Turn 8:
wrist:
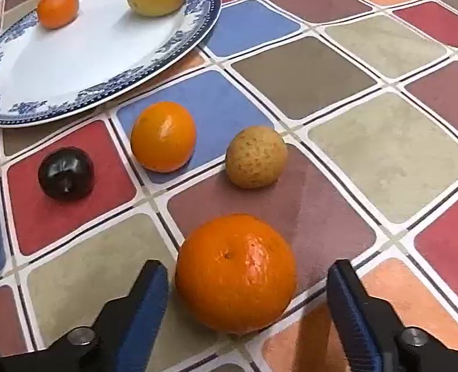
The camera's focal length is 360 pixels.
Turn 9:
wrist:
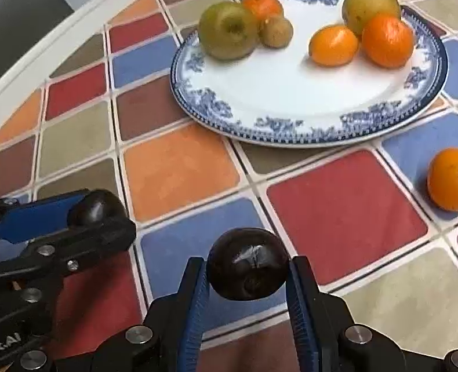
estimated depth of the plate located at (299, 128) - 21 centimetres
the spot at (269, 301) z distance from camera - 16 centimetres
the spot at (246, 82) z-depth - 26 centimetres
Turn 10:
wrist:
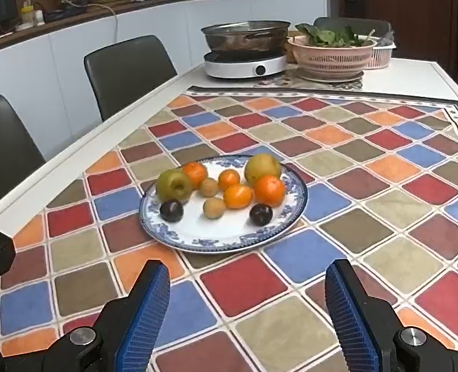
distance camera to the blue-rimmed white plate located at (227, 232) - 41 centimetres
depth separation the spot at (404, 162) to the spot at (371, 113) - 18 centimetres
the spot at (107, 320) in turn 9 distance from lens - 17 centimetres
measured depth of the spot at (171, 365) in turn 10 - 27 centimetres
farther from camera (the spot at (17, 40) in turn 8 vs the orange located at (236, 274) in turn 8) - the spot at (17, 40) in turn 8
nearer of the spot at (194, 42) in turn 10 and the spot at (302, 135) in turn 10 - the spot at (302, 135) in turn 10
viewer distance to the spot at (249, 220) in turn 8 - 11 centimetres
